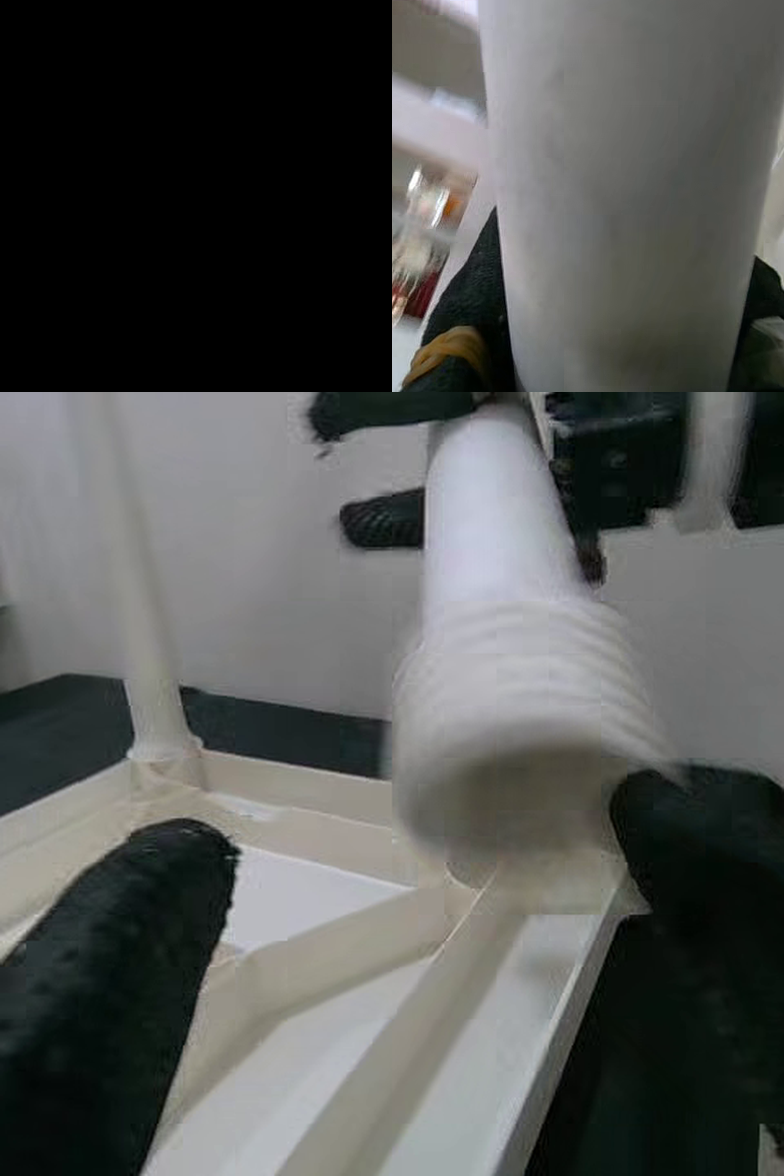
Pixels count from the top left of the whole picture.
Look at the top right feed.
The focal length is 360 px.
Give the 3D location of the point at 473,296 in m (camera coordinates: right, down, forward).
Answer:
(-0.020, 0.017, 0.061)

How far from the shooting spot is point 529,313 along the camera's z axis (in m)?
0.060

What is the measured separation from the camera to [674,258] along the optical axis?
2.24 inches

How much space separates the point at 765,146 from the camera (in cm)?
5.7

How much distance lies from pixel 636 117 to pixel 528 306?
3.5 cm

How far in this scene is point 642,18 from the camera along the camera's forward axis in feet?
0.151

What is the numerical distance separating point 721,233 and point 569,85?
3.2cm

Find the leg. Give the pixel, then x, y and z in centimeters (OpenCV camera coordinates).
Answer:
[635, 210], at (0.7, 0.2, 5.4)

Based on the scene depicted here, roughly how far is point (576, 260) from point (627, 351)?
0.060 ft

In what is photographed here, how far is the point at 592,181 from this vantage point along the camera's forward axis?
0.053 m

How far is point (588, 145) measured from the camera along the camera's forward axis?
0.170ft

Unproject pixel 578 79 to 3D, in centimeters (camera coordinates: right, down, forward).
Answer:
(-0.1, -1.6, 5.0)

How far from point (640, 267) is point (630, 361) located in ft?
0.057

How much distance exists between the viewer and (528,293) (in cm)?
6.0

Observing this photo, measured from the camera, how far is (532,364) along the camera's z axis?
59mm
